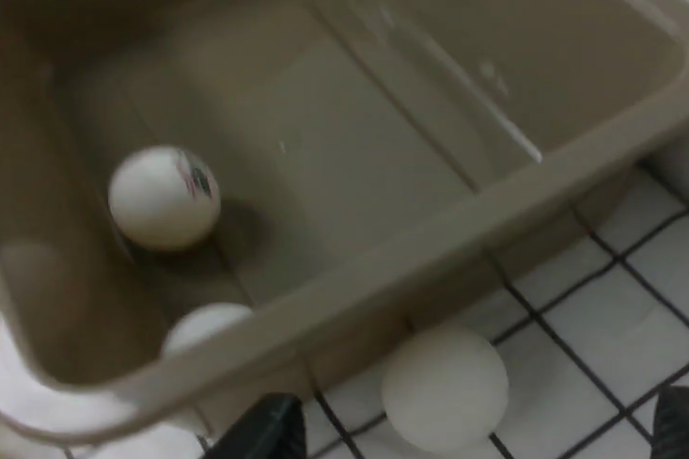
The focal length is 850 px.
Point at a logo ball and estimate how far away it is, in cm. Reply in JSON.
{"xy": [163, 197], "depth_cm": 31.6}
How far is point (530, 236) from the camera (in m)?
0.288
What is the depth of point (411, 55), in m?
0.407
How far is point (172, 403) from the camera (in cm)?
20.3
